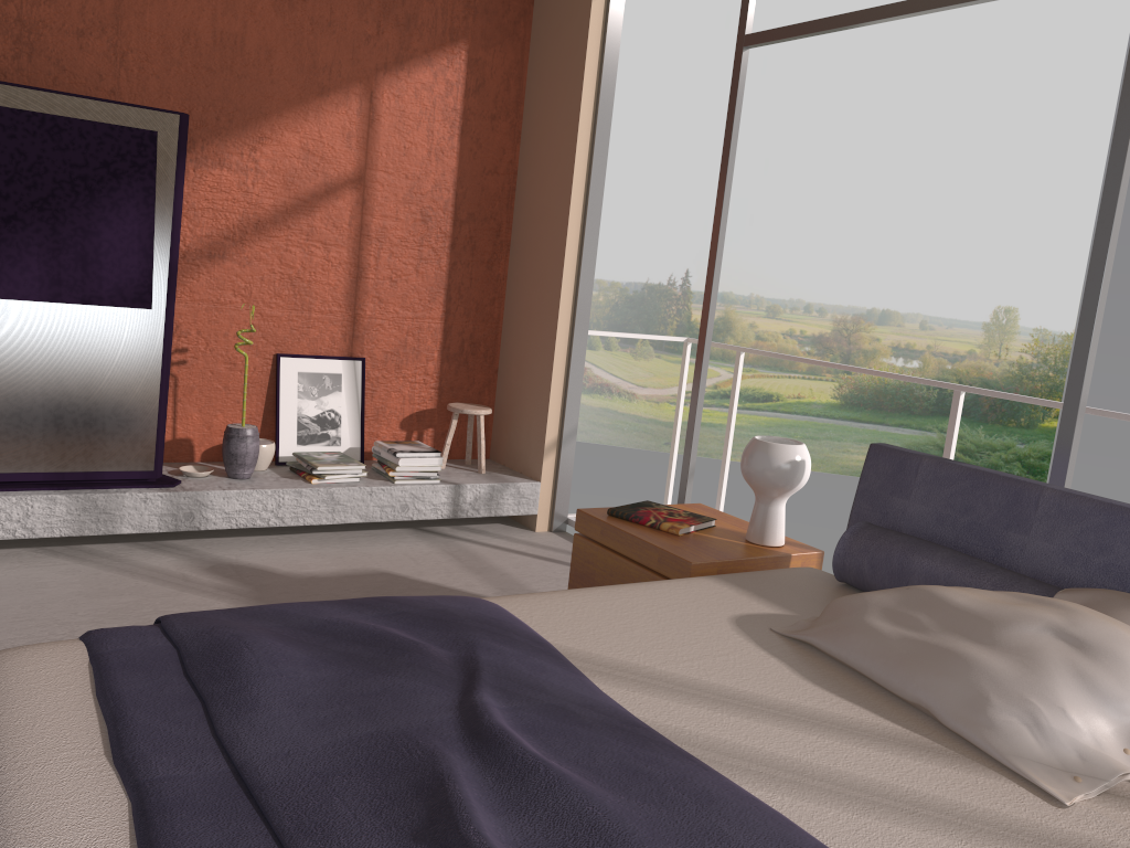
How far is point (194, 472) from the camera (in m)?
4.474
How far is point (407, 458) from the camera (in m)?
4.920
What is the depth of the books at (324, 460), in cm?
474.9
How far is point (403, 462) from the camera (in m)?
4.929
